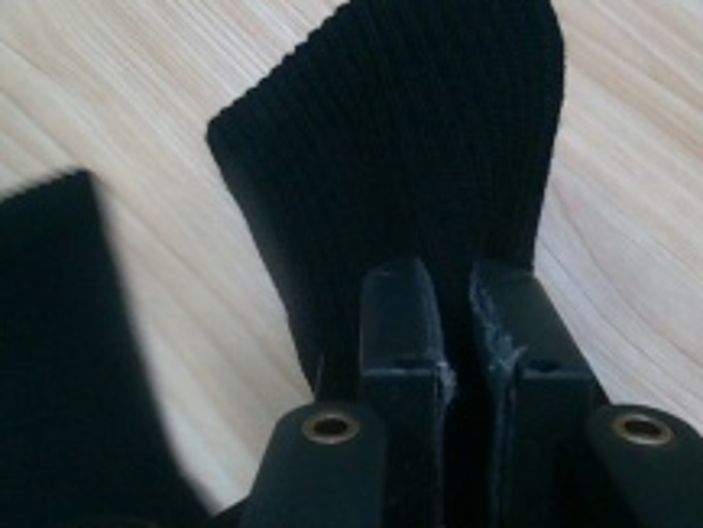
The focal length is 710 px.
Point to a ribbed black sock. column 403, row 157
